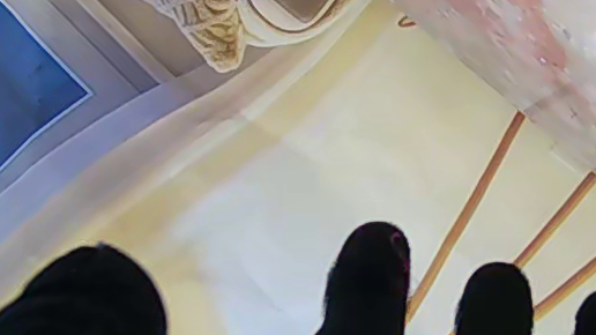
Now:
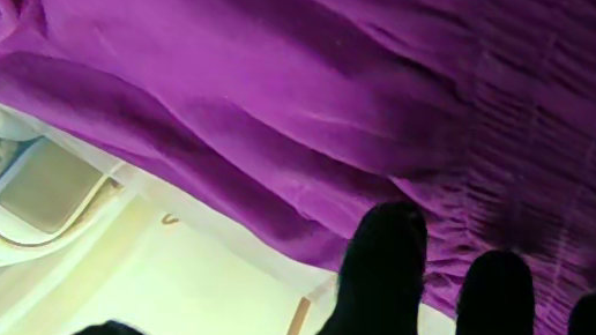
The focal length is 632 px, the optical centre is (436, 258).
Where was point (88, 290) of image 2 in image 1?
[336, 76]
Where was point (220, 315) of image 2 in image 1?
[447, 114]
